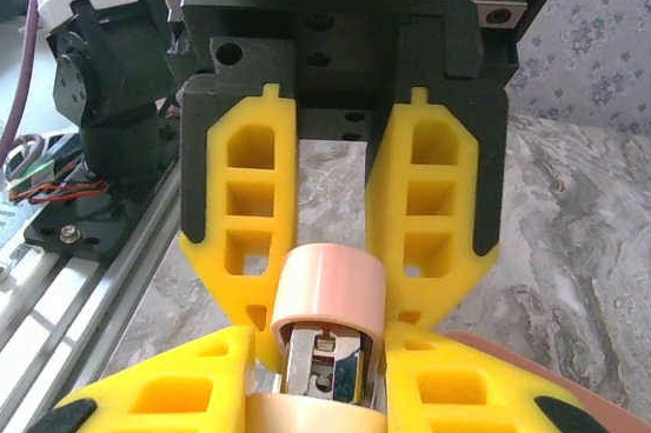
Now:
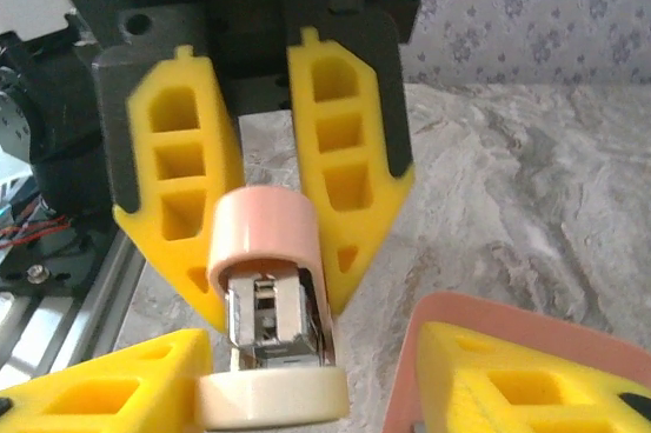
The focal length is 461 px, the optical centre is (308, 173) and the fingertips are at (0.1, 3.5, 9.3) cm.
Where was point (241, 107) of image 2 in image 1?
[304, 132]
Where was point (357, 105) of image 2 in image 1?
[453, 174]
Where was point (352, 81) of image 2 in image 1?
[452, 148]
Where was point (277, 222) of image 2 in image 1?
[348, 289]
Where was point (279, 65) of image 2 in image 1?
[357, 102]
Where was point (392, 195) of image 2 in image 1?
[470, 270]
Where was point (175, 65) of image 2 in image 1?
[261, 103]
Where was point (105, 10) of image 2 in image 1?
[201, 31]
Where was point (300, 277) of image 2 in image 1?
[362, 342]
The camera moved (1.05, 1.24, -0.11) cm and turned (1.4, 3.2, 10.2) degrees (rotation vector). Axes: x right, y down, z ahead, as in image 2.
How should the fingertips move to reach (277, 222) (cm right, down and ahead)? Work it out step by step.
In image 1: (348, 289)
Lens distortion: small
Corrected for the turn = (348, 289) rotated by (-1.4, -3.2, -10.2) degrees = (343, 294)
Disparity in y = 294 - 222 = 72 px
Pixels from centre = 294 - 173 = 121 px
Depth = (focal length · move down - pixels from centre · move ahead) / disparity = (461 · 1.24 - 121 · (-0.11)) / 72 = (571.64 - (-13.31)) / 72 = 584.95 / 72 = 8.1 cm
Right of the camera = (x - centre x) · depth / focal length = (277 - 308) · 8.1 / 461 = -0.5 cm
Down from the camera = (y - centre y) · depth / focal length = (222 - 173) · 8.1 / 461 = 0.9 cm
From the fingertips = (right, down, depth) - fingertips = (-0.5, 0.9, 8.1) - (0.1, 3.5, 9.3) = (-0.6, -2.6, -1.2) cm
Would closing now pinch that exact spot? no
